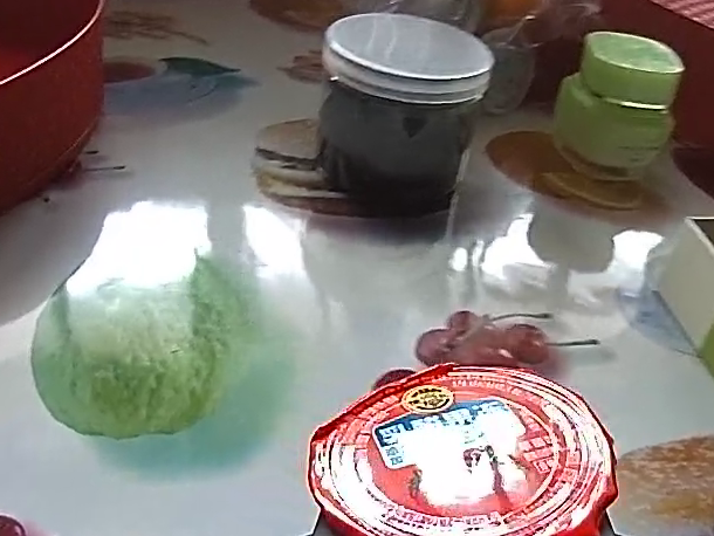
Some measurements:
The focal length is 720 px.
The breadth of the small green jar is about 57 millimetres.
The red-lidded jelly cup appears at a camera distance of 105 millimetres.
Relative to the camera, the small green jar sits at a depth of 336 millimetres.
